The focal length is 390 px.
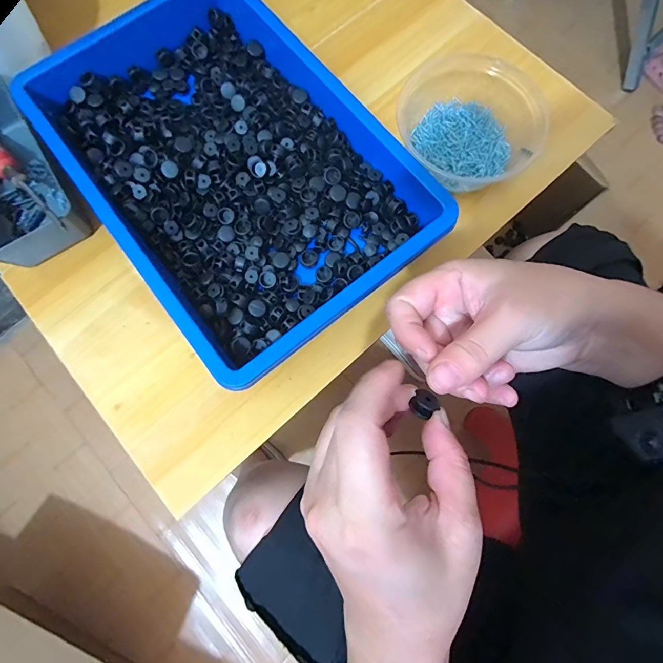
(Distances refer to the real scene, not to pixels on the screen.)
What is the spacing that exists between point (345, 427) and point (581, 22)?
1.352 meters

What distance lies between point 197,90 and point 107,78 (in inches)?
3.45

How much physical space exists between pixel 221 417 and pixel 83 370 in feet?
0.447

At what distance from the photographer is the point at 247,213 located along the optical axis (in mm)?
371

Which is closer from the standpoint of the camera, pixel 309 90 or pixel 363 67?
pixel 309 90

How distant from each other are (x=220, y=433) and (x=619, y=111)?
1319mm

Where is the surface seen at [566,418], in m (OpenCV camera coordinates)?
(0.262, 0.097, 0.448)

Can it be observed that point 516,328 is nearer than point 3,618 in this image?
Yes

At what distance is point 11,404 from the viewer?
0.844 meters

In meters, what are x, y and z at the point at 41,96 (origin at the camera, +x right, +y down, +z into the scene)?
(-0.284, -0.231, 0.364)

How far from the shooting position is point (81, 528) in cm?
77.8

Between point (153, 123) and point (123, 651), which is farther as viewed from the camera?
point (123, 651)

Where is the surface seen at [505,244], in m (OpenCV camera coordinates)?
(0.413, -0.208, 0.929)

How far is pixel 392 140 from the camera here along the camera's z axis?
1.114ft

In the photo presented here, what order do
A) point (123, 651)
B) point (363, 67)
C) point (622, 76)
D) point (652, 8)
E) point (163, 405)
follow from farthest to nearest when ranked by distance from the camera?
point (622, 76) > point (652, 8) > point (123, 651) > point (363, 67) > point (163, 405)

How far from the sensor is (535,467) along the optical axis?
0.472m

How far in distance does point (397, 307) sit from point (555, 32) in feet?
4.190

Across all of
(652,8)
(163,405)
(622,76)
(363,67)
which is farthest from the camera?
(622,76)

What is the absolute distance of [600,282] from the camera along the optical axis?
0.720 ft

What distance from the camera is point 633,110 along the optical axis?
40.58 inches

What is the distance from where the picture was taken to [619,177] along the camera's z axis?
1.108m

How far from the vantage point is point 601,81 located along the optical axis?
1059 millimetres

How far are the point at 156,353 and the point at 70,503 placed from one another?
0.643m
